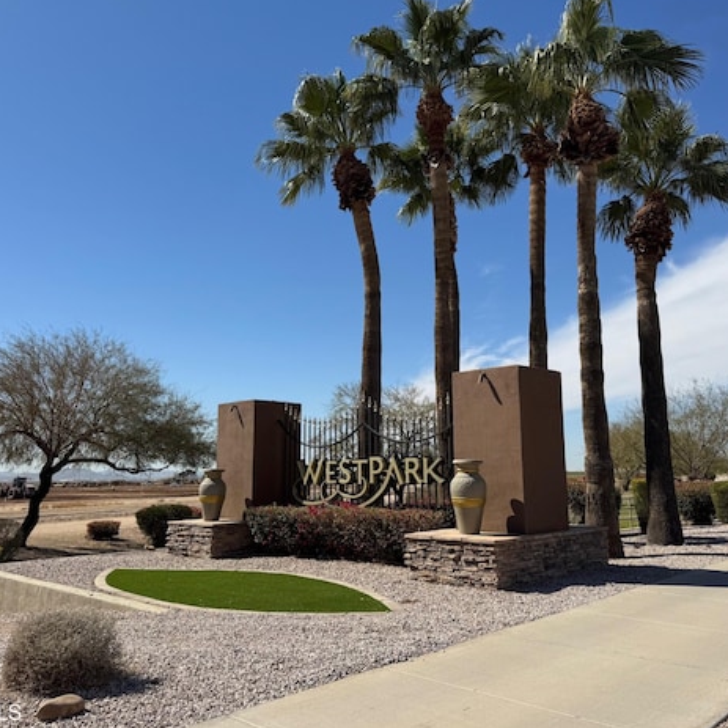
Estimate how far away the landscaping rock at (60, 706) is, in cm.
461.7
